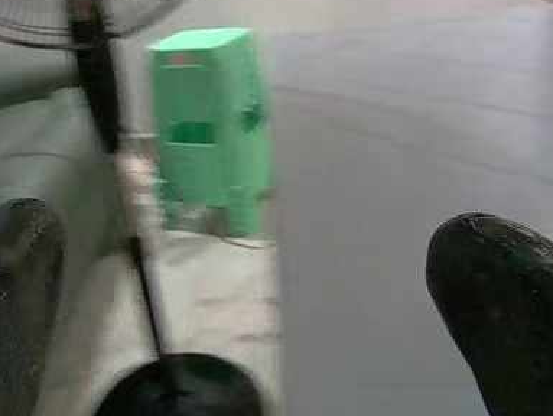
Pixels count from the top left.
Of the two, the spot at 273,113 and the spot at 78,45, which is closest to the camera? The spot at 273,113, it seems.
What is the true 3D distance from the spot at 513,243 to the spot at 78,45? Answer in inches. I get 29.3in.
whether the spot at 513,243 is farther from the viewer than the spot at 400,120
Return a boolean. false
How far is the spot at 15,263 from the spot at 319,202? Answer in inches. The distance is about 13.1in.
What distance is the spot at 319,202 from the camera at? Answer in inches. Maybe 15.9in.
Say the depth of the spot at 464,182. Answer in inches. Estimated at 16.0in.
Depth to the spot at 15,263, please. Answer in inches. It's about 3.0in away.
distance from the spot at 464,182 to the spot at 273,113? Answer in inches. Straight line: 8.9in.
